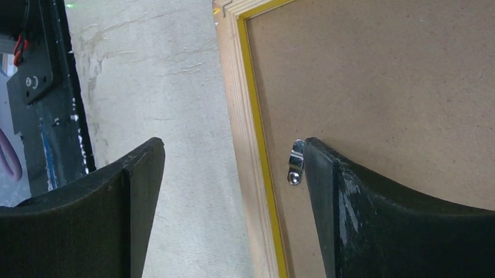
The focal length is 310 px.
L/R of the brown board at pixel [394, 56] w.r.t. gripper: Right.
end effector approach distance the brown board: 2.0 cm.
